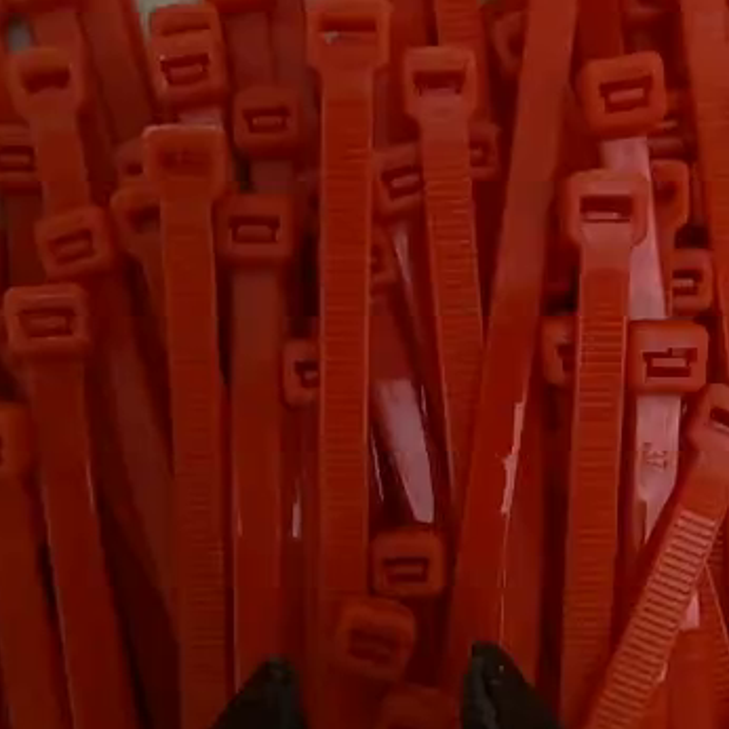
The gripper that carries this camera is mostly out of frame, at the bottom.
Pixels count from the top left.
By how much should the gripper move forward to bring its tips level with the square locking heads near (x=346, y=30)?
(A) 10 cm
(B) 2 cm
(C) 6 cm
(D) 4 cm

D

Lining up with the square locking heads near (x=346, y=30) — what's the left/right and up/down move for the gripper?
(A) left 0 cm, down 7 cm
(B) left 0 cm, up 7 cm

B

